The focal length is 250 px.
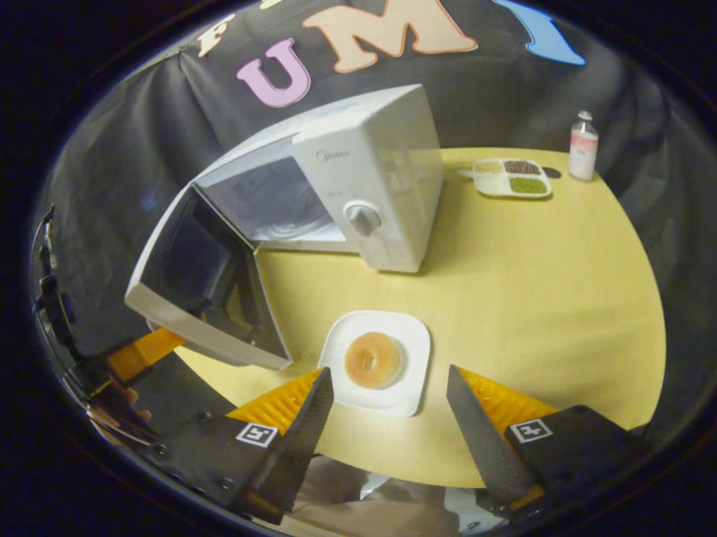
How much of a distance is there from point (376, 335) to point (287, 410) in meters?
0.199

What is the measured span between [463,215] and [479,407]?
0.360 m

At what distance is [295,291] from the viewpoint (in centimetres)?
42.4

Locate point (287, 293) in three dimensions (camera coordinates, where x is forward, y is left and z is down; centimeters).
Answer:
(43.0, 13.3, 5.2)

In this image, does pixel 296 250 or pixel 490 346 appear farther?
pixel 296 250

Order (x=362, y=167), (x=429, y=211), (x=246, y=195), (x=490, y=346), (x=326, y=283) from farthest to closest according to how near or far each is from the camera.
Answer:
(x=246, y=195) → (x=326, y=283) → (x=429, y=211) → (x=490, y=346) → (x=362, y=167)

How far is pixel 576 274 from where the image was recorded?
8.64 inches

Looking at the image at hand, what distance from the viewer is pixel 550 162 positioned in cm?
36.4

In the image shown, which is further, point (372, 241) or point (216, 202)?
point (216, 202)

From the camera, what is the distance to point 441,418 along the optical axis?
0.203m

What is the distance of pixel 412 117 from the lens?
244 millimetres

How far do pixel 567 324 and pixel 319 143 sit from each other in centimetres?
35.1

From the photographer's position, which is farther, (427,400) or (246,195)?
(246,195)

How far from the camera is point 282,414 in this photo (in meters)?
0.088

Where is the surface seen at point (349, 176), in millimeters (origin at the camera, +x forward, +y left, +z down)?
(219, 11, -103)

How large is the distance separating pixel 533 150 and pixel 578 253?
39.2 centimetres

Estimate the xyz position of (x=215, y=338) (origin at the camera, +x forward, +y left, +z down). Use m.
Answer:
(0.222, 0.163, 0.085)

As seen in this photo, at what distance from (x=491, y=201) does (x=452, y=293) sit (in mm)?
220

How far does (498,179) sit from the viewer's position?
37.8 centimetres

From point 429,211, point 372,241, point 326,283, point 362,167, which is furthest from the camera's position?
point 326,283

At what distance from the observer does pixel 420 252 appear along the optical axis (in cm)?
32.0

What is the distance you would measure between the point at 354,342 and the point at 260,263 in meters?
0.359

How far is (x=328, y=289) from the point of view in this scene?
0.394 metres
